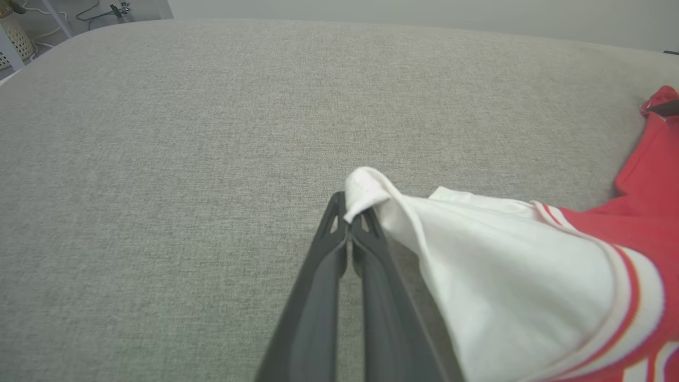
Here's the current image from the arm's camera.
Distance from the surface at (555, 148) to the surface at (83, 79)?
Around 40.9 cm.
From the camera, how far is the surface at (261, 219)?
Around 14.9 cm.
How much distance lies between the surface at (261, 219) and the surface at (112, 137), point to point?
Around 13.4 cm.
